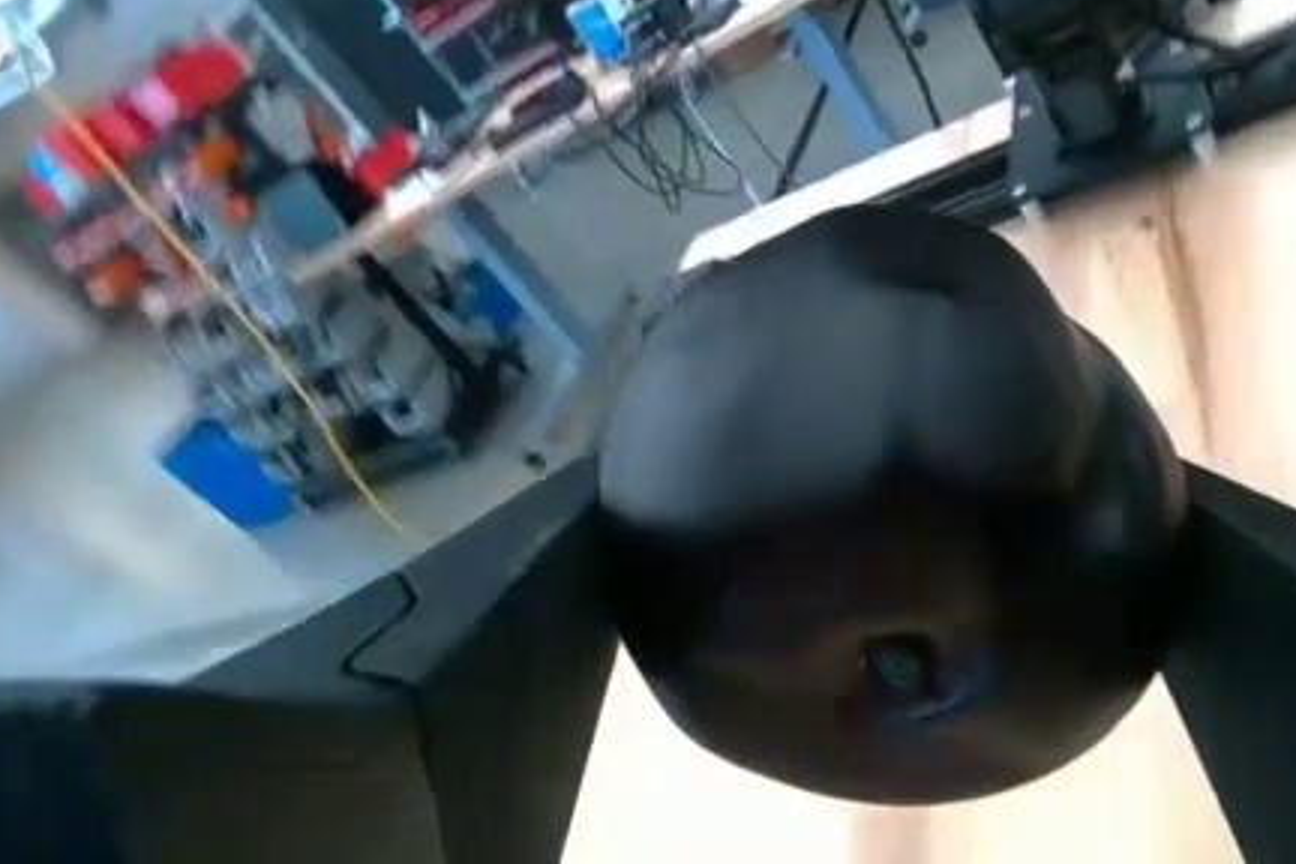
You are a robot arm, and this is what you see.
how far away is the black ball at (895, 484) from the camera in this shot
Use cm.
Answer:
8.5 centimeters
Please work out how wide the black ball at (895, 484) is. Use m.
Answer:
0.055 meters
